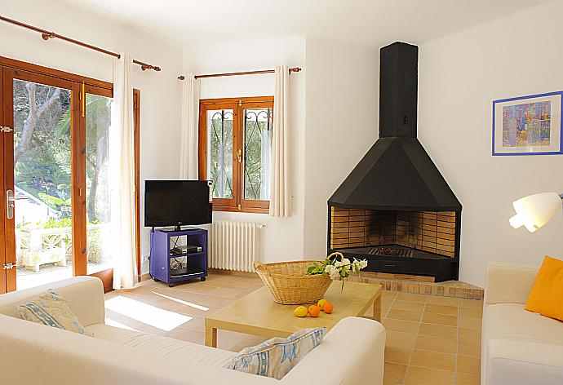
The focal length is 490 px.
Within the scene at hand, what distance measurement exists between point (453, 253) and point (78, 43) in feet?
14.0

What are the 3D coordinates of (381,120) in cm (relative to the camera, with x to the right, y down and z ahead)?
(117, -84, 575)

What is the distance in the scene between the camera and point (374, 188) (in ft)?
17.7

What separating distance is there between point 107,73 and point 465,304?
424 cm

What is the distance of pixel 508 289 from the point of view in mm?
3299

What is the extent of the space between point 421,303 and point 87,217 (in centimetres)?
338

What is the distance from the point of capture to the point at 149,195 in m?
5.39

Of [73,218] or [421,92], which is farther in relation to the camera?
[421,92]

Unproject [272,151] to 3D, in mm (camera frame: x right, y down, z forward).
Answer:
(-109, -477, 5699)

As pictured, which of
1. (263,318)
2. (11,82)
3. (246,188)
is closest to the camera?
(263,318)

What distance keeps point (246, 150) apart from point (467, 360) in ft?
11.6

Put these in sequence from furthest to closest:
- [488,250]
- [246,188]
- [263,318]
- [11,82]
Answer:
[246,188], [488,250], [11,82], [263,318]

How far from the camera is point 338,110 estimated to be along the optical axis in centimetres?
566

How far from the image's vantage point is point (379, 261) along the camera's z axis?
17.6ft

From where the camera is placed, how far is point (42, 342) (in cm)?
177

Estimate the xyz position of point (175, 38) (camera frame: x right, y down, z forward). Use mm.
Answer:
(-1239, -1804, 5770)

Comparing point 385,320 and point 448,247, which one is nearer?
point 385,320

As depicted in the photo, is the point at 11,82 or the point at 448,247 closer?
the point at 11,82

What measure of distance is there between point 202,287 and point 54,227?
1686mm

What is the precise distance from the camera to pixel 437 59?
212 inches

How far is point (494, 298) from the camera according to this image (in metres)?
3.32

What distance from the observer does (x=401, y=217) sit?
5941 millimetres

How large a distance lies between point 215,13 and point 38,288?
323 cm
